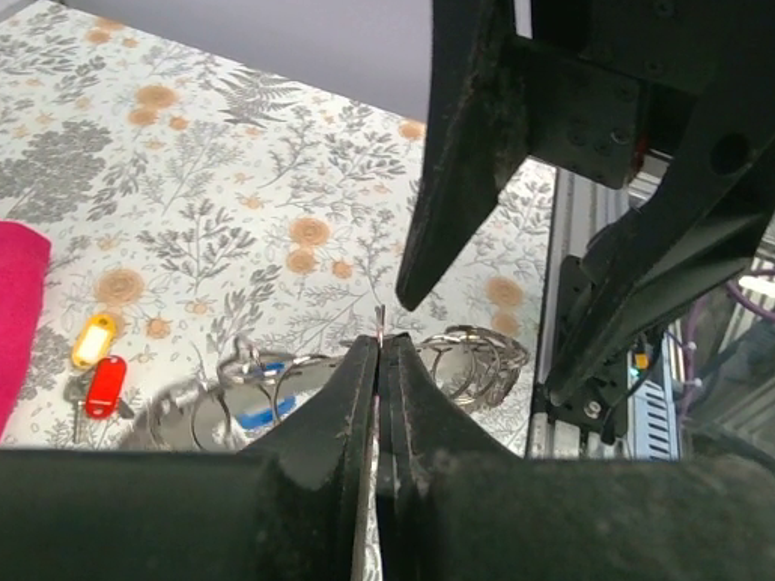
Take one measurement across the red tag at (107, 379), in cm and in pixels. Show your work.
Physical size: about 4.5 cm
Edge pixels: (96, 417), (115, 357)
Size in the image = sqrt((115 - 96)^2 + (417 - 357)^2) = 63 px
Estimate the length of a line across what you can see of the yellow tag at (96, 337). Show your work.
Physical size: about 4.8 cm
Edge pixels: (81, 367), (108, 315)
Size in the image = sqrt((108 - 81)^2 + (367 - 315)^2) = 59 px
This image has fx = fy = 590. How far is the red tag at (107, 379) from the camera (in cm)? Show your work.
Depth = focal length * physical size / size in the image = 590 * 4.5 / 63 = 42.1 cm
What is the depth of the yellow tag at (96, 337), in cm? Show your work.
Depth = focal length * physical size / size in the image = 590 * 4.8 / 59 = 48.0 cm
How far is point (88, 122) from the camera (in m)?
0.621
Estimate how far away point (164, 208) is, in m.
0.565
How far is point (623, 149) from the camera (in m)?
0.185
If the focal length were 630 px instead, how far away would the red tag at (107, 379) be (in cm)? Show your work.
Depth = focal length * physical size / size in the image = 630 * 4.5 / 63 = 45.0 cm
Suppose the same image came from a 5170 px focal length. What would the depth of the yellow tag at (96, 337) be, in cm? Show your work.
Depth = focal length * physical size / size in the image = 5170 * 4.8 / 59 = 420.6 cm
